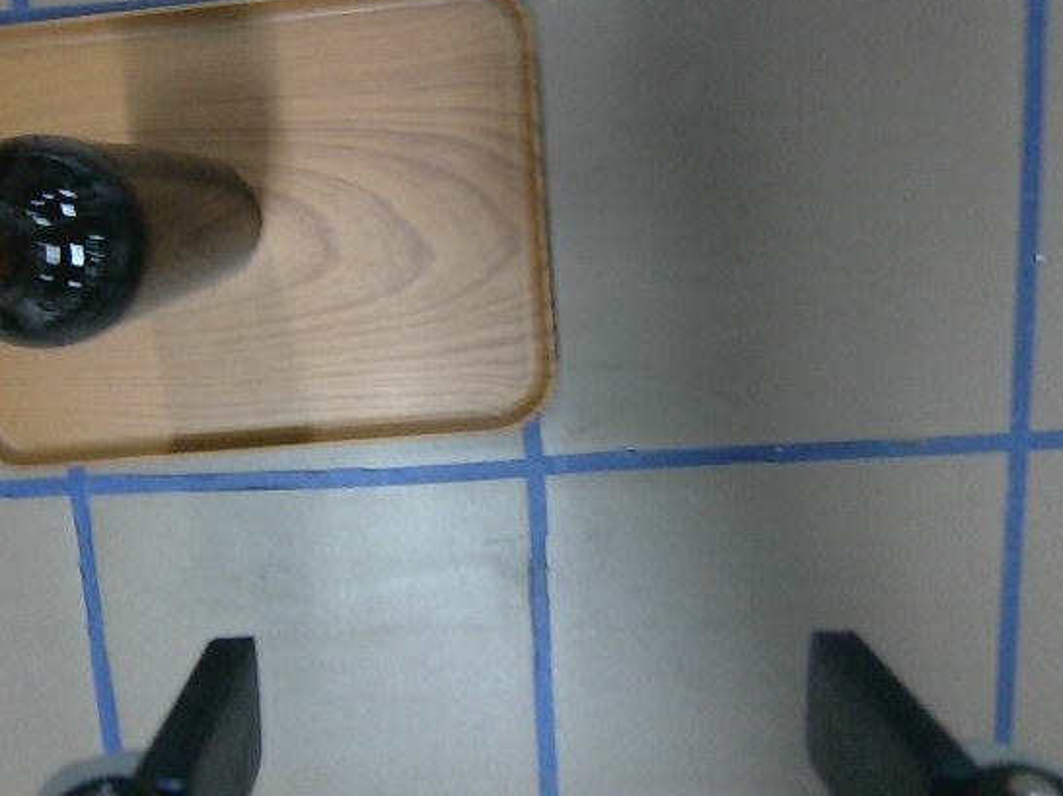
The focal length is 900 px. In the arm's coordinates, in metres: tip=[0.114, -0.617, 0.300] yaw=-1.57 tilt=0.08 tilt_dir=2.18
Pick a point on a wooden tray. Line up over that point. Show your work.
Wooden tray: at (370, 106)
Going straight down, the gripper lands at: (518, 358)
Error right in the picture ≈ -0.071 m
Error up in the picture ≈ 0.125 m
Picture right, in the arm's axes = (cos(yaw), sin(yaw)) = (cos(-1.57), sin(-1.57)) = (0.001, -1.000)
Picture up, in the arm's axes = (-sin(yaw), cos(yaw)) = (1.000, 0.001)
Move = error right · picture right + error up · picture up = -0.071 · (0.001, -1.000) + 0.125 · (1.000, 0.001) = (0.125, 0.071) m
Target = tip + move = (0.114, -0.617) + (0.125, 0.071) = (0.239, -0.546) m
Distance to move = √(0.125² + 0.071²) = 0.144 m
Lined up before the move (within 0.02 m)? 0.144 ≥ 0.02, so no
